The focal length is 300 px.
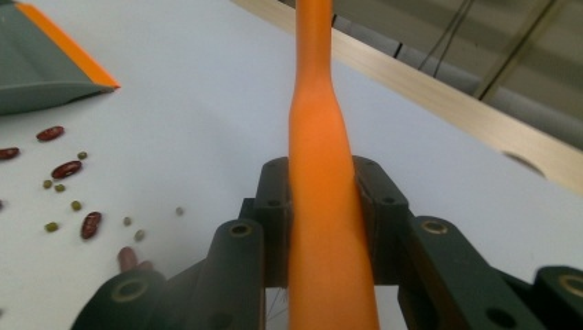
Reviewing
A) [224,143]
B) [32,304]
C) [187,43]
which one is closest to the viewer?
[32,304]

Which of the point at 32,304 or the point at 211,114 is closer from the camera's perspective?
the point at 32,304

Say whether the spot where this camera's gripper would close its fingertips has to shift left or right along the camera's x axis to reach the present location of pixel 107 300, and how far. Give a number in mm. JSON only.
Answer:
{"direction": "left", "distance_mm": 42}

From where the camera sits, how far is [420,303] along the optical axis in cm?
6.4

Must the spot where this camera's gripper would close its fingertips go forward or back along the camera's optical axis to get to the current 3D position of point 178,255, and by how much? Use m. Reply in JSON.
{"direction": "forward", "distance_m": 0.044}

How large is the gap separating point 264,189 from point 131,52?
0.262 m

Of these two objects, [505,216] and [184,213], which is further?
[505,216]

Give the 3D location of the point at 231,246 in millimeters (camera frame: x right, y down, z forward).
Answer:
(-13, 18, 64)

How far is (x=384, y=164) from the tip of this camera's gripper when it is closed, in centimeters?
12.3

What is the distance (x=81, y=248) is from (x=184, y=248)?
0.169 feet

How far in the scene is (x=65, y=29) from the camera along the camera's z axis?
28.7cm

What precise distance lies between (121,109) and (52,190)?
78 mm

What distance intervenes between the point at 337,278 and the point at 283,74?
9.39 inches

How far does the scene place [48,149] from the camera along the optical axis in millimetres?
192

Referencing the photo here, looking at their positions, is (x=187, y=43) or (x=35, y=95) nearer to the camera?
(x=35, y=95)

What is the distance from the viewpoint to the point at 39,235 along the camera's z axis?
0.506 feet

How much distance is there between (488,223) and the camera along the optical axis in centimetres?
19.6

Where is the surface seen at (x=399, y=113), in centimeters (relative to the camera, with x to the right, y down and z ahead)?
(9.6, -4.5, 26.3)

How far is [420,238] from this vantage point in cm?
6.5

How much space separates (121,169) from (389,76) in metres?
0.287

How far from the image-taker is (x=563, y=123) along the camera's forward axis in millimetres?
1156

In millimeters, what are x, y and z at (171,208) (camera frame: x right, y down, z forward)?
(-70, 26, 175)

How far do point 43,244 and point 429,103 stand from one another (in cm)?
33.5

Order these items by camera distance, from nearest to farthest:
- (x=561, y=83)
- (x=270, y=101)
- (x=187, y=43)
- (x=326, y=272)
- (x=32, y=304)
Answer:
(x=326, y=272)
(x=32, y=304)
(x=270, y=101)
(x=187, y=43)
(x=561, y=83)

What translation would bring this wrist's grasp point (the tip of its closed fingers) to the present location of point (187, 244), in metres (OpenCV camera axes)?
(-0.065, 0.037, 0.049)

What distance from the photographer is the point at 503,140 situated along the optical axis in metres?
0.287

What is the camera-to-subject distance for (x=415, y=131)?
0.250m
